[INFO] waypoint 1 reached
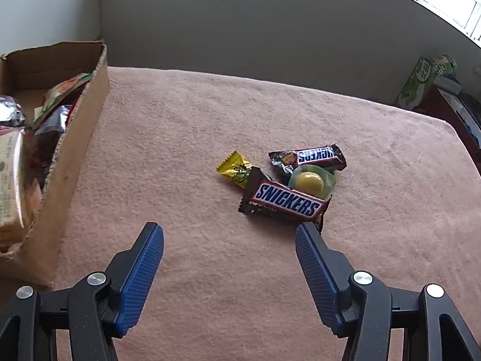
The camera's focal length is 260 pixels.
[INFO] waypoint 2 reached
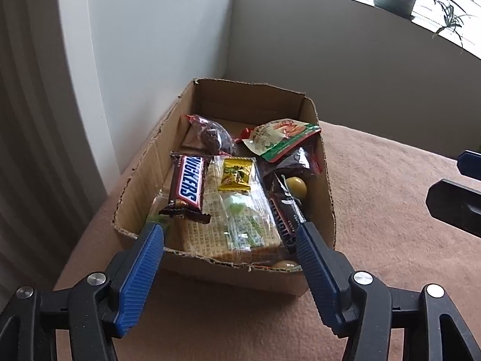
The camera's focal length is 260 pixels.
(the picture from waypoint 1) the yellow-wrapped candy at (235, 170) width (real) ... 27 millimetres
